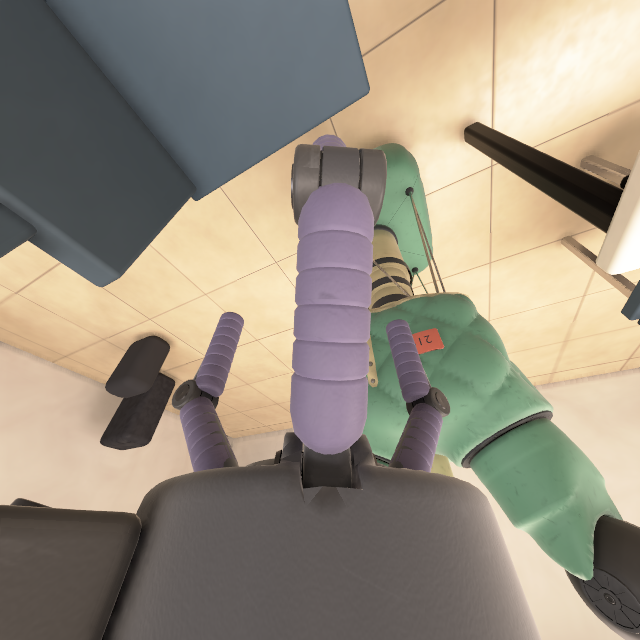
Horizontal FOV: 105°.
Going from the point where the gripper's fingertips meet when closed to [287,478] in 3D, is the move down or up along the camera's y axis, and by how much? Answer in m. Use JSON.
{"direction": "down", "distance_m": 0.042}

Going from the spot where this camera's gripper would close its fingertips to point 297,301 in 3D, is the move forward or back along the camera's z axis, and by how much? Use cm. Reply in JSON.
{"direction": "back", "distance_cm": 8.7}

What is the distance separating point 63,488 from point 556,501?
2927 millimetres

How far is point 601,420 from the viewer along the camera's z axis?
195.0 centimetres

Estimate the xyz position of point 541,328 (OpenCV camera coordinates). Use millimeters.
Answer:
(1509, 58, 1672)

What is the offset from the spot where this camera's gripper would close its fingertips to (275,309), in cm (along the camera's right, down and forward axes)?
(-27.9, -4.7, 141.5)

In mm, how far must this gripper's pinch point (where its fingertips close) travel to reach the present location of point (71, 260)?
384

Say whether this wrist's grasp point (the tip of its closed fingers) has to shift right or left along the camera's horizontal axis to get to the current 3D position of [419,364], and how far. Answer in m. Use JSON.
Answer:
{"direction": "right", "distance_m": 0.052}

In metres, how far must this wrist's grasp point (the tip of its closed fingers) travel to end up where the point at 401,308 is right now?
0.420

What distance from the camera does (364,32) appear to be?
704 mm

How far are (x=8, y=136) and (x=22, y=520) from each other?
0.467 m

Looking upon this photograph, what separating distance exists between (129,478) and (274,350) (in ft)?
6.211

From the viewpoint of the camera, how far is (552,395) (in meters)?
2.180

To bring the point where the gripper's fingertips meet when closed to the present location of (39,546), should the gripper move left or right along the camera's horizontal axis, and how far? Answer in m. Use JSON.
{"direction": "left", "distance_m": 0.034}

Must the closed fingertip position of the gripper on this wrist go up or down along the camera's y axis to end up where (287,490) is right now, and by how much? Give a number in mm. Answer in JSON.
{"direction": "down", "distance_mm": 43}

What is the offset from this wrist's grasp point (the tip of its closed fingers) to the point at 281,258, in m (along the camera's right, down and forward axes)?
(-0.198, -0.298, 1.137)

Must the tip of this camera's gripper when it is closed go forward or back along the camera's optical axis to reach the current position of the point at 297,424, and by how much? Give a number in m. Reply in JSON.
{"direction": "back", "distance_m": 0.089}

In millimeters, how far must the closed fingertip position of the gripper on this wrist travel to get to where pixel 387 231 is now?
875

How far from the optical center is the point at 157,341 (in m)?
1.692

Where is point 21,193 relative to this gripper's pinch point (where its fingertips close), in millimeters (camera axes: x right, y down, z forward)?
(-334, -123, 145)
